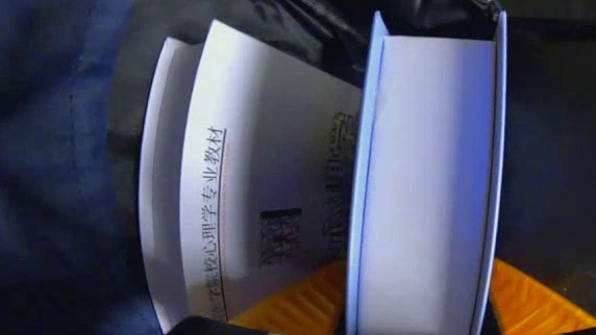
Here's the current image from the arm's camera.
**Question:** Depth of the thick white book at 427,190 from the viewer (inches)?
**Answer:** ~3.6 inches

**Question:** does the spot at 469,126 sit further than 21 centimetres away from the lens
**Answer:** no

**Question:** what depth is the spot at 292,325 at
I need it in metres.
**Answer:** ~0.100 metres

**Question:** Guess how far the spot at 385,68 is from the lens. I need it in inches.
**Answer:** ~3.8 inches

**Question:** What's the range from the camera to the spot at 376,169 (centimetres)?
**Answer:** ~9.8 centimetres

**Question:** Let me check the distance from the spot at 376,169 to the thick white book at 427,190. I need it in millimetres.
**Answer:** ~17 millimetres

